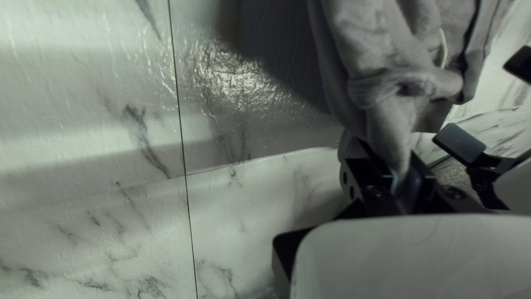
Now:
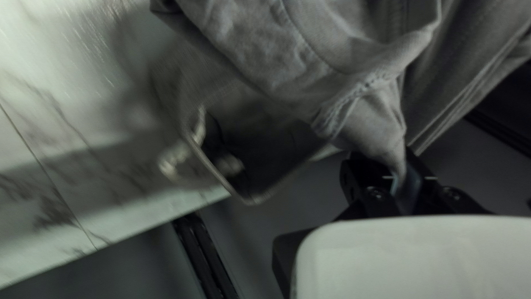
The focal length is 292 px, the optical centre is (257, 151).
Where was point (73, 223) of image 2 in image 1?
out of view
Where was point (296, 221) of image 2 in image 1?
out of view
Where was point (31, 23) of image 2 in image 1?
[244, 236]
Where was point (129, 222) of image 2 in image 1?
out of view
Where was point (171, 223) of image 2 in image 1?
out of view
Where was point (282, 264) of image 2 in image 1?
on the gripper
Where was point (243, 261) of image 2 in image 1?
out of view
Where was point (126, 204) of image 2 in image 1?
out of view
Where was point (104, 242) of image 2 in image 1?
out of view
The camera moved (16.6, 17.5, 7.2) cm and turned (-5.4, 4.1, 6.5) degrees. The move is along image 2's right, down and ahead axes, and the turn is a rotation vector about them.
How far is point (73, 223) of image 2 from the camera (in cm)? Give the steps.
In image 1: out of view, so can't triangulate
Depth: about 41.8 cm
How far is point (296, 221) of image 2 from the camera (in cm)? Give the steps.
In image 1: out of view, so can't triangulate
Depth: about 56.7 cm
